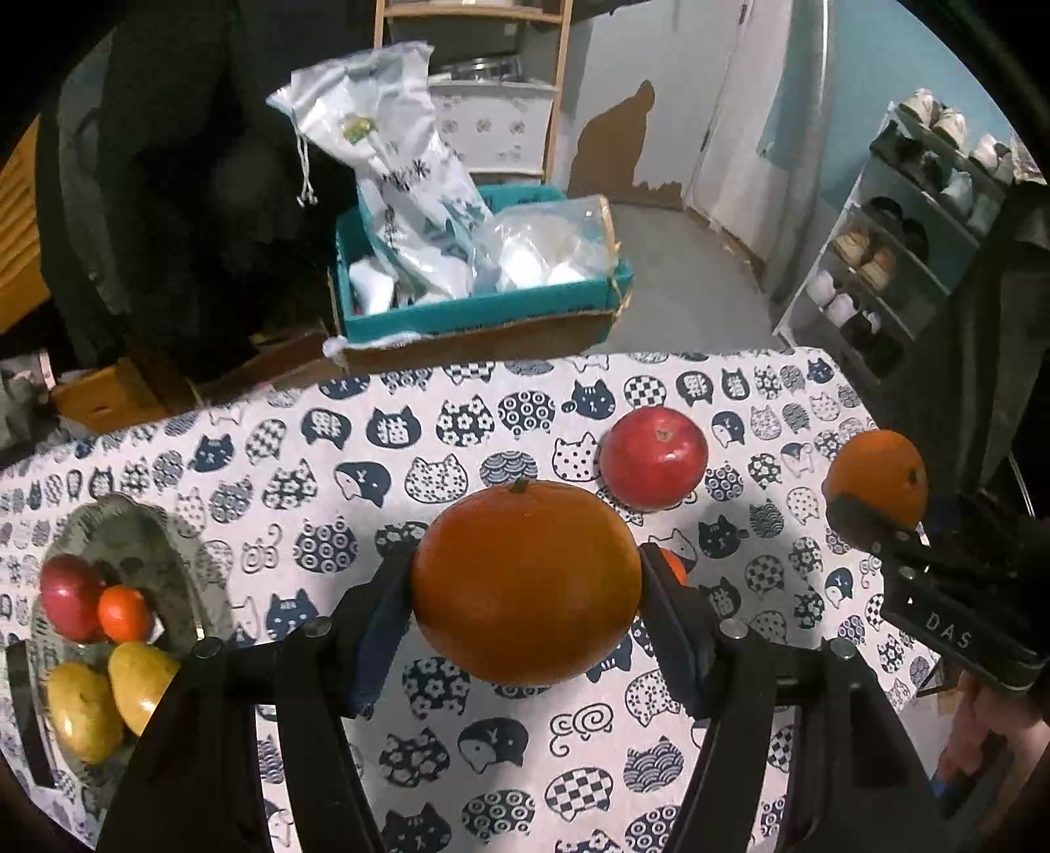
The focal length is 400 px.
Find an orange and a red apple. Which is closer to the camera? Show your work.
Orange: pixel (526, 575), depth ~ 8.5 cm
Red apple: pixel (654, 454), depth ~ 24.2 cm
Depths: 8.5 < 24.2
Closer to the camera: orange
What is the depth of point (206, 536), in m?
0.214
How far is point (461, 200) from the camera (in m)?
0.481
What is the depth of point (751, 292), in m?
1.208
